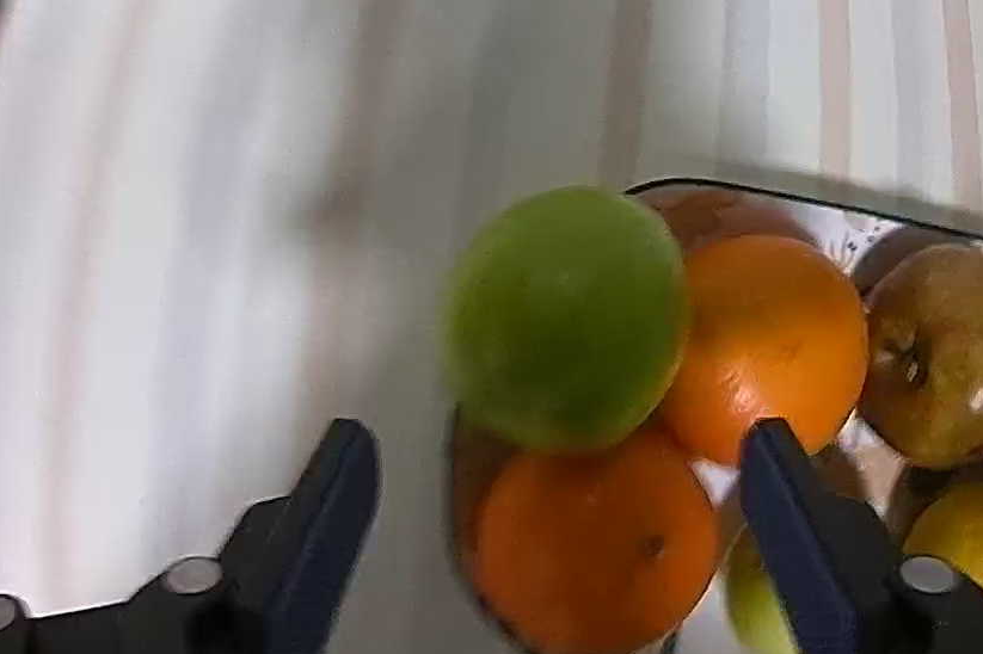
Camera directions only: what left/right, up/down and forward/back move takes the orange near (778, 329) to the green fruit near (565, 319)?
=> 0.055 metres left, 0.007 metres up, 0.035 metres back
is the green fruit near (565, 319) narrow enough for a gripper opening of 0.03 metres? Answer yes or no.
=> no
